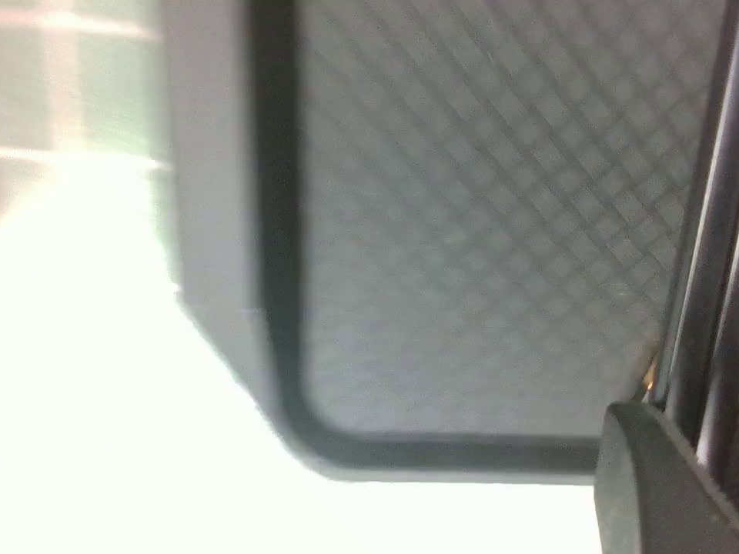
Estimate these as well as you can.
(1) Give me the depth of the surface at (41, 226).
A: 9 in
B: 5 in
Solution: A
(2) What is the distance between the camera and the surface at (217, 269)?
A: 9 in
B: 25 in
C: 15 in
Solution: A
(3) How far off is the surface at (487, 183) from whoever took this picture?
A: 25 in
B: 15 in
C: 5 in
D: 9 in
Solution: D
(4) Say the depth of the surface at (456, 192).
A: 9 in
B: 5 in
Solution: A
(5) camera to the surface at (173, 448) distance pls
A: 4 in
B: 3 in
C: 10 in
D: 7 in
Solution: C
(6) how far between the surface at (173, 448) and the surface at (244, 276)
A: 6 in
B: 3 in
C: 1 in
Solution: B
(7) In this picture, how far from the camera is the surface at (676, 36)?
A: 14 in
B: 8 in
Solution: B
